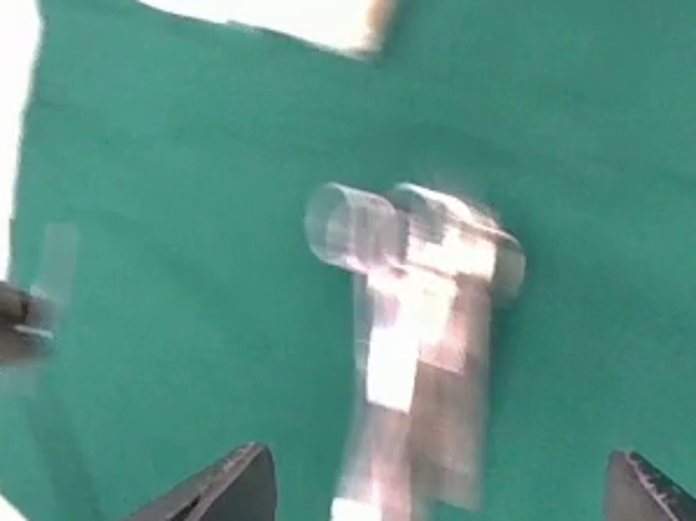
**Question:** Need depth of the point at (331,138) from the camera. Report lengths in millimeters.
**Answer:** 382 mm.

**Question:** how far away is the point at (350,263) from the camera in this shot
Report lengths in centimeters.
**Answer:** 37.2 cm.

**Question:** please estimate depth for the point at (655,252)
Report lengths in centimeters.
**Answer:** 27.5 cm.

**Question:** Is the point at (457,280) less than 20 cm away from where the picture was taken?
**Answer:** No.

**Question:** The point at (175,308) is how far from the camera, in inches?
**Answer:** 18.1 in.

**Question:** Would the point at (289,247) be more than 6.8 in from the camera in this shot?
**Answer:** Yes.

